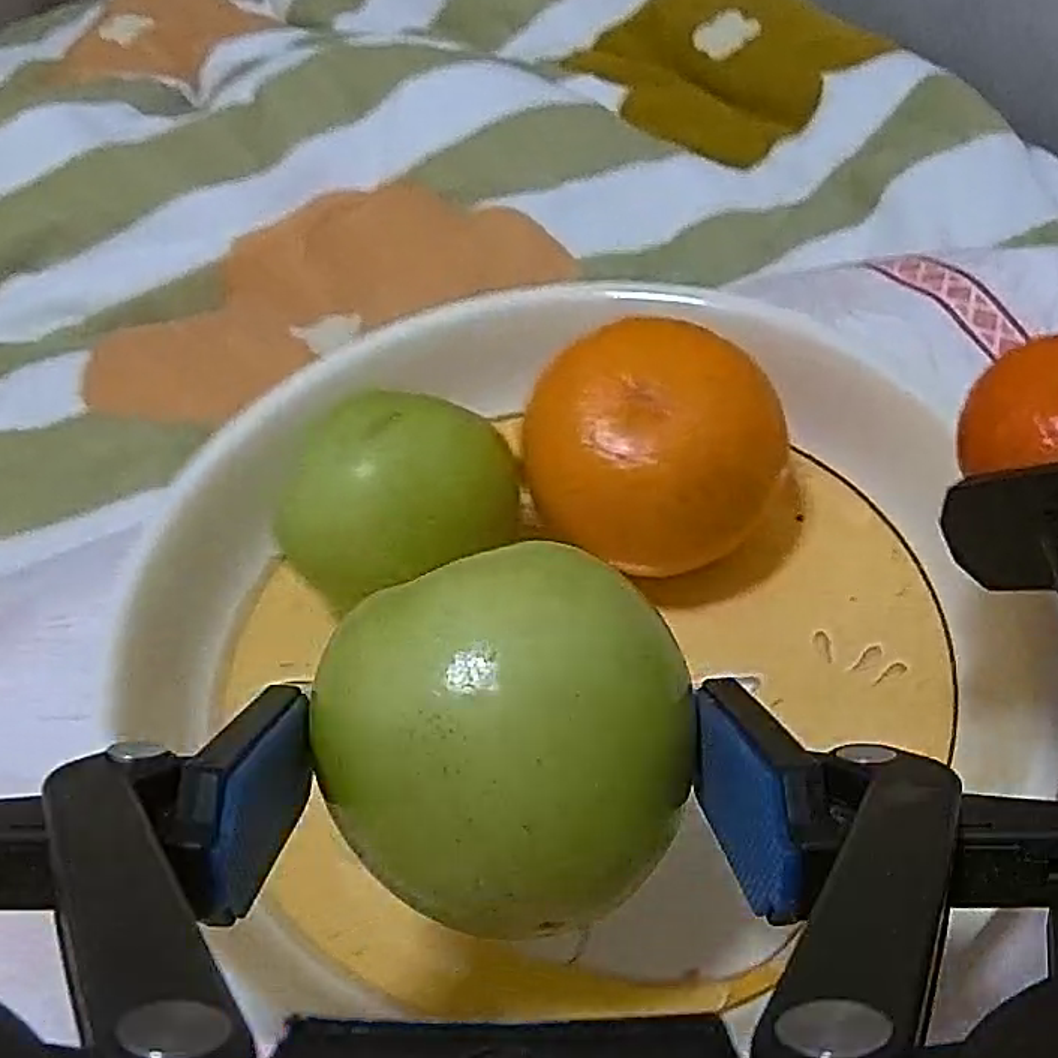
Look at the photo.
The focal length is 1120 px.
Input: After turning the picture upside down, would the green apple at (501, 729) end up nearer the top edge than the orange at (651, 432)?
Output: yes
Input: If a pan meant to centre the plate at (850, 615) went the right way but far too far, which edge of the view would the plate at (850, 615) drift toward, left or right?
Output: left
